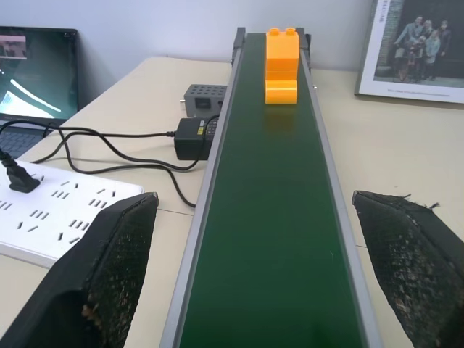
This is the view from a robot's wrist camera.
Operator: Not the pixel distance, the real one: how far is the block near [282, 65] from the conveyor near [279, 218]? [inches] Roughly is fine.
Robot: 7 in
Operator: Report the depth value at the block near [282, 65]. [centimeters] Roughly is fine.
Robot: 28 cm
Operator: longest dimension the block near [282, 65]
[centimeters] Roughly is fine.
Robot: 8 cm
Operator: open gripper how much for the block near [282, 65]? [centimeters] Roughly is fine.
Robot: 3 cm
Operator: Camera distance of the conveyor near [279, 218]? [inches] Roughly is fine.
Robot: 7 in
